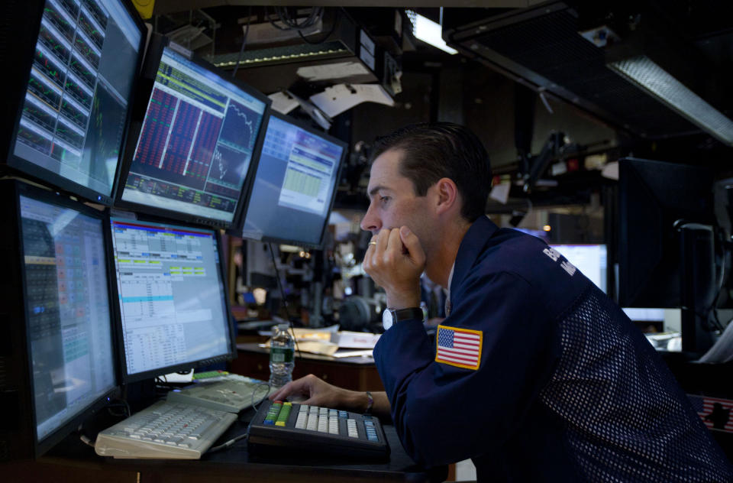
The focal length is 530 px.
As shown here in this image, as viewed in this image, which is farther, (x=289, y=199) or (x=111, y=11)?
(x=289, y=199)

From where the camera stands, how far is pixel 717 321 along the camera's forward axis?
2.07 meters

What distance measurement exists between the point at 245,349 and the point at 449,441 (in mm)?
1482

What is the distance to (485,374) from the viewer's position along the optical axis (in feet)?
2.76

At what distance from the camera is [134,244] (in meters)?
1.14

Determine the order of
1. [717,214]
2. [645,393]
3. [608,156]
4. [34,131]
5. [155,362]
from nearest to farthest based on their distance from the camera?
[34,131] < [645,393] < [155,362] < [717,214] < [608,156]

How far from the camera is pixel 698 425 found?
39.0 inches

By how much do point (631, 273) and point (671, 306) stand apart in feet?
0.83

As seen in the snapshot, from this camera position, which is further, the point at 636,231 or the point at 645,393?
the point at 636,231

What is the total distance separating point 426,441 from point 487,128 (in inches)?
221

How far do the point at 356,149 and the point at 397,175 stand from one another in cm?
404

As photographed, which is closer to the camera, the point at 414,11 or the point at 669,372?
the point at 669,372

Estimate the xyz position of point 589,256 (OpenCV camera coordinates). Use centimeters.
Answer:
(156, 10, 368)

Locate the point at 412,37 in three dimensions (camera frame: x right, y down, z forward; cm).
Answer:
(22, -96, 248)

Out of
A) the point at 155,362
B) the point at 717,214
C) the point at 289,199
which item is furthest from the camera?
the point at 717,214

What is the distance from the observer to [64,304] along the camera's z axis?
837 mm

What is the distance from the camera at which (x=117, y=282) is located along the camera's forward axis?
107cm

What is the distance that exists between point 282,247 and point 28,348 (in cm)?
409

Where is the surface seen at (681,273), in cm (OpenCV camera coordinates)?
(120, 12, 201)

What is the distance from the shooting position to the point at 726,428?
66.0 inches

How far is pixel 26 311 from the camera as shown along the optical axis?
688 mm

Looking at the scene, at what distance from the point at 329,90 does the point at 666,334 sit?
225 cm

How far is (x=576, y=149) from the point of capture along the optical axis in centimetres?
503
